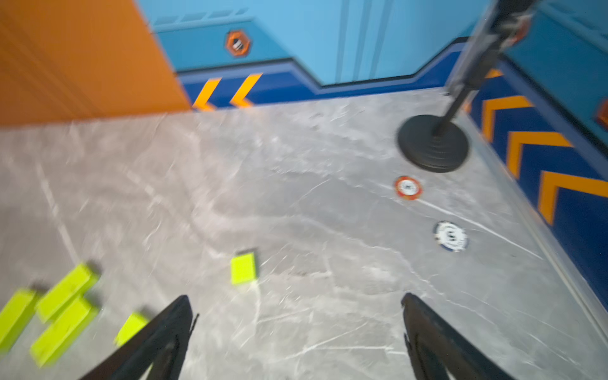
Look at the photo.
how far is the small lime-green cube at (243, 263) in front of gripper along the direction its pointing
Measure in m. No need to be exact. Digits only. 0.15
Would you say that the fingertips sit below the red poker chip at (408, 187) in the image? yes
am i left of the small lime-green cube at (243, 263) no
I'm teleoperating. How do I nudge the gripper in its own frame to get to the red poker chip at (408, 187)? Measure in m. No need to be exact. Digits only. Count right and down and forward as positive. (0.17, 0.07, 0.24)
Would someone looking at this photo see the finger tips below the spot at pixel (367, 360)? no
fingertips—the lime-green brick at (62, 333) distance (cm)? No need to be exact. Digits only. 35
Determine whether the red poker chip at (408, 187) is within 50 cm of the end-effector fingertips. yes
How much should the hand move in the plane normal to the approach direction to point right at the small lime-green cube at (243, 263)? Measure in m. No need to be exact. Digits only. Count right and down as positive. (-0.07, 0.12)
